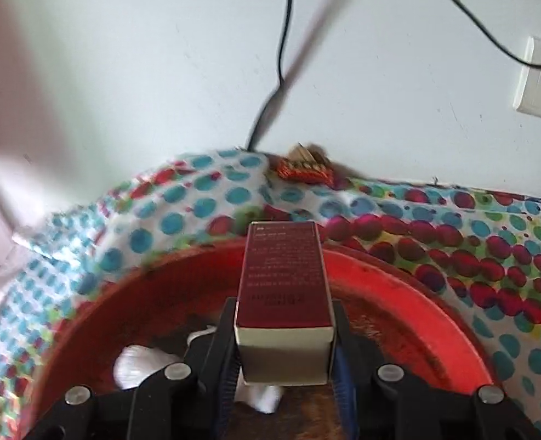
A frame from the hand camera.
How far is it from the spot at pixel (325,26) over to the spot at pixel (515,324) in mm? No need to be exact.
327mm.
I need the actual distance from the spot at pixel (437,81) to the spot at pixel (493,185), not the on-screen one. Use mm. No need to be exact.
157mm.
camera distance: the spot at pixel (493,185) less than the spot at pixel (515,324)? Answer yes or no.
No.
Could you estimate how far the spot at pixel (469,186) is from the camera in mm? No need to be exact.
360mm.
Quick one: depth of the spot at pixel (437,81) in mm? No need to be exact.
287mm.
